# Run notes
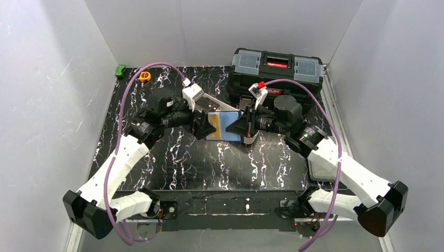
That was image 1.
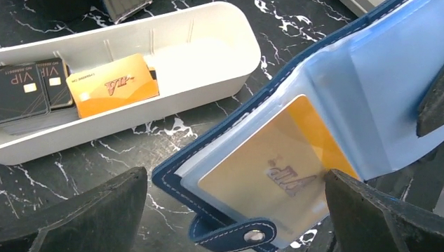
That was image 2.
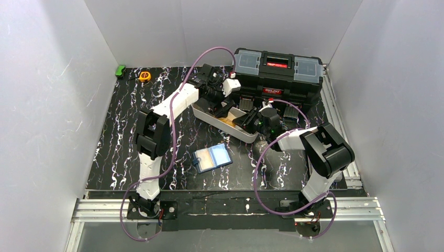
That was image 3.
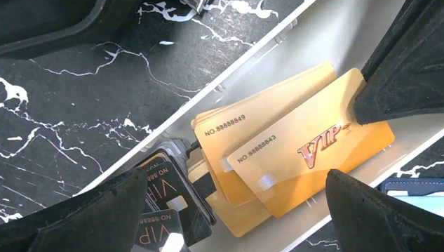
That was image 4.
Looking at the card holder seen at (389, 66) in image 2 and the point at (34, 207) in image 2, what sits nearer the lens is the card holder seen at (389, 66) in image 2.
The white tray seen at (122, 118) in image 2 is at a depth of 356 mm.
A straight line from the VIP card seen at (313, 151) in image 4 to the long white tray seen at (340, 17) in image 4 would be 112 mm long.
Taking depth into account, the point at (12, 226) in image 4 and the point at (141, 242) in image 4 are 104 mm apart.
